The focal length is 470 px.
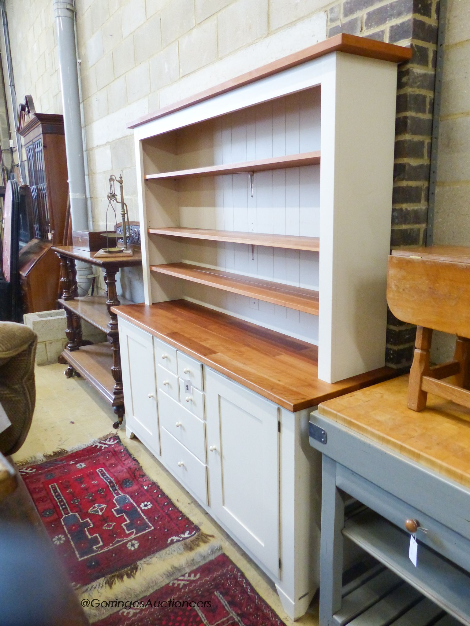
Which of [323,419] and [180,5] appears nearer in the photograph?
[323,419]

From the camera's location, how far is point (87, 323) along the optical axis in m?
4.23

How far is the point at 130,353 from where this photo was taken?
2.60 metres

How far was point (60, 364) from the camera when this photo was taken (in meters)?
4.17

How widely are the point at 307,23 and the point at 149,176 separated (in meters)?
1.10

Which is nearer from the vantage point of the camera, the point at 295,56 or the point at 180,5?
the point at 295,56

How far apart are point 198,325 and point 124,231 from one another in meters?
1.11

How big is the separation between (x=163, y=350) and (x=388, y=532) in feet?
4.03

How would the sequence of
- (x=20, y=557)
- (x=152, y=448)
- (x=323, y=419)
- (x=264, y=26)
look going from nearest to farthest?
(x=20, y=557) < (x=323, y=419) < (x=264, y=26) < (x=152, y=448)

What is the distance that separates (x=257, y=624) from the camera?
61.7 inches

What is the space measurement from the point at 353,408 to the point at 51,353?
3.46 meters

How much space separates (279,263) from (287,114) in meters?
0.63

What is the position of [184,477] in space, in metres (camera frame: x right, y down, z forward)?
(-0.23, 0.76, 2.16)

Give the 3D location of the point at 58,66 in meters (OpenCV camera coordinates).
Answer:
(-1.87, -2.63, 4.99)

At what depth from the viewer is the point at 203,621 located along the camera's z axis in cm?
157

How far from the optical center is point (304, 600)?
1579mm

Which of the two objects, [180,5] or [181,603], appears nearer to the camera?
[181,603]

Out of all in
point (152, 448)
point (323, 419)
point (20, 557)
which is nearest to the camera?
point (20, 557)

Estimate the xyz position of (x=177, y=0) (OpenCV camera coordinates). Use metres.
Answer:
(-0.33, -1.77, 2.66)

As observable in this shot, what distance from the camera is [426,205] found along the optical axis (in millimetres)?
1600

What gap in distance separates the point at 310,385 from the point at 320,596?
667mm

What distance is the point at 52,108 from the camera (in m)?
5.42

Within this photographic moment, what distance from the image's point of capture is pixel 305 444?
1.46 meters
